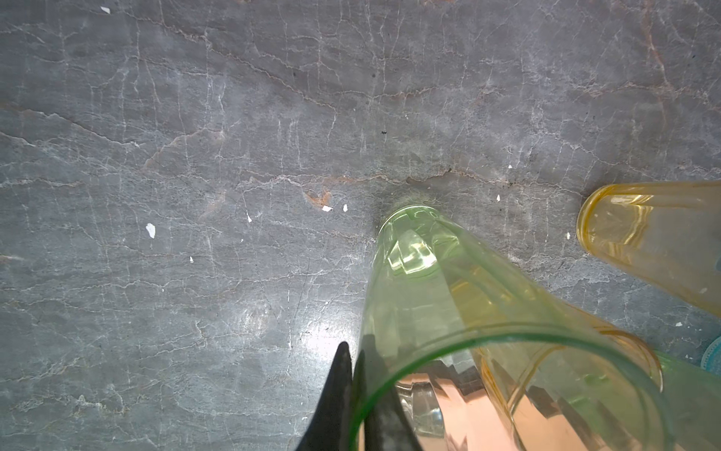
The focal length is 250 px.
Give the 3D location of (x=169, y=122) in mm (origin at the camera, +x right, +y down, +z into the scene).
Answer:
(-133, -60, 175)

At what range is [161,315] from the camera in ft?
0.649

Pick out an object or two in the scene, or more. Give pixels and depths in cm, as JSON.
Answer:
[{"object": "tabletop", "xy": [195, 156], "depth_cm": 18.0}]

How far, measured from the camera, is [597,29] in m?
0.188

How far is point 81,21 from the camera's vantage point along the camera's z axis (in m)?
0.162

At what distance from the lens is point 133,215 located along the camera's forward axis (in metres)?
0.184

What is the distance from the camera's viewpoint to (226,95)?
0.575 feet

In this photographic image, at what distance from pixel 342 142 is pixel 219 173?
9.2cm

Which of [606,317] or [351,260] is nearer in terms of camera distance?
[351,260]

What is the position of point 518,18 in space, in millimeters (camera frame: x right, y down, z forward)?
(115, -132, 182)

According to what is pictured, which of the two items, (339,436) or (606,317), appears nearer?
(339,436)

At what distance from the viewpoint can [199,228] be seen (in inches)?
7.44

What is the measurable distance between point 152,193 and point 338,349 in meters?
0.179

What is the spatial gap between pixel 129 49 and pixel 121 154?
0.213 ft

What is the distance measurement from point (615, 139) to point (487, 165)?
0.356 ft

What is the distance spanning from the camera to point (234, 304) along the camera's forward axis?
0.201m

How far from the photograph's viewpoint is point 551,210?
21.0 centimetres
